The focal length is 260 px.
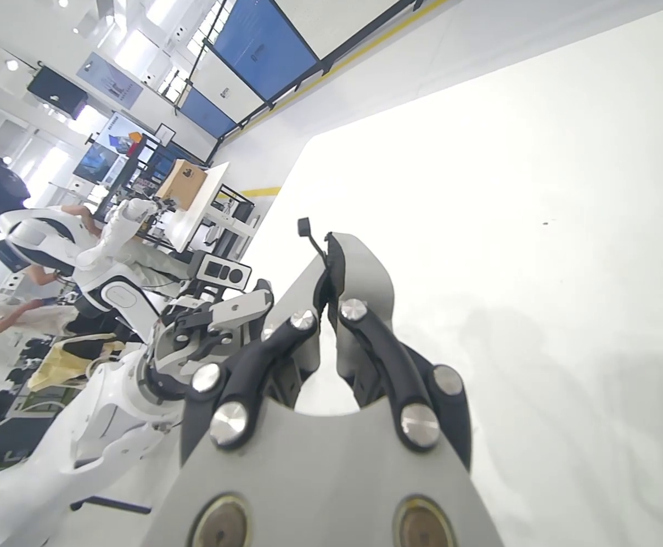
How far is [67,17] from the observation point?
3356 mm

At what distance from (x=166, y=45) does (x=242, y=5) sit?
10.362ft

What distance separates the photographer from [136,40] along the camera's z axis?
154.25 inches

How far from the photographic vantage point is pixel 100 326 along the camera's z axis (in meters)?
2.242

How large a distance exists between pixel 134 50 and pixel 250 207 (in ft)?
14.899

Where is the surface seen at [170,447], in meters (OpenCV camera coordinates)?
(-1.149, 1.238, 1.879)

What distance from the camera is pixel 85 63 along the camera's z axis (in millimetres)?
3544

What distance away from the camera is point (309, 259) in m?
0.426

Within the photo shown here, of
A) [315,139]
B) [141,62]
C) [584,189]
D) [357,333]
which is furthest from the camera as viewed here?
[141,62]

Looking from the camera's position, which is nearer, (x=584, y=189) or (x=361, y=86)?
(x=584, y=189)

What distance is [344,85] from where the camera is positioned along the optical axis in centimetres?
199.9

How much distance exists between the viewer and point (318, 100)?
7.416 ft

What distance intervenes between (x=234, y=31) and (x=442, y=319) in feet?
12.002

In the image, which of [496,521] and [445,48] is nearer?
[496,521]

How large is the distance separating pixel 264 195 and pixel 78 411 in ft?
7.146

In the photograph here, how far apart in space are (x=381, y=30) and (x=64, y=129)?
211.03 inches

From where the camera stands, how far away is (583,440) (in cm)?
16.1

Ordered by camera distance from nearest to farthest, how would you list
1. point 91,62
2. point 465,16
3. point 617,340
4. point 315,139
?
point 617,340, point 315,139, point 465,16, point 91,62

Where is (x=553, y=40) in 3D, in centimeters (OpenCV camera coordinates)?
(91.0, -95.7, 91.9)

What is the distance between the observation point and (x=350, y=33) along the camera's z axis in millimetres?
2061

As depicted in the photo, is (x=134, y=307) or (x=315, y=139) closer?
(x=315, y=139)

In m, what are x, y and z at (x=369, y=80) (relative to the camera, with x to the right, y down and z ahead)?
(0.301, -1.479, 1.750)

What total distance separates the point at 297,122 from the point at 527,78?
256.0 centimetres
